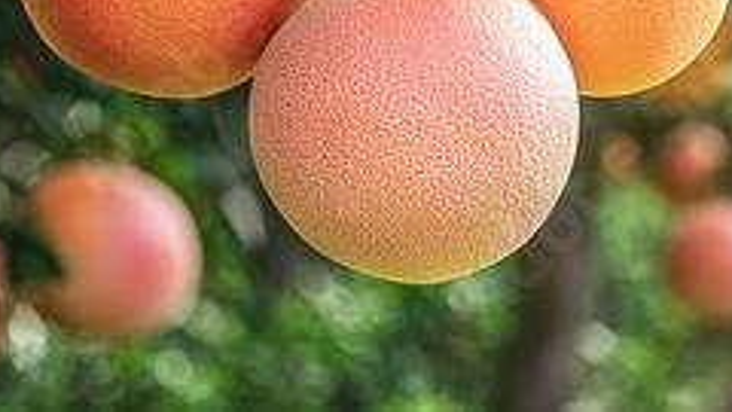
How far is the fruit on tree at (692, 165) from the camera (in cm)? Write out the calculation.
Endpoints: (691, 120), (691, 199)
Real size: about 9.0 cm
Size in pixels = 199 - 120 = 79 px
Focal length: about 3260 px
Depth = focal length * real size / size in pixels = 3260 * 9.0 / 79 = 371.4 cm
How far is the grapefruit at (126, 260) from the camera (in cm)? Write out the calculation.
Endpoints: (115, 162), (115, 338)
Real size: about 11.1 cm
Size in pixels = 338 - 162 = 176 px
Depth = focal length * real size / size in pixels = 3260 * 11.1 / 176 = 205.6 cm
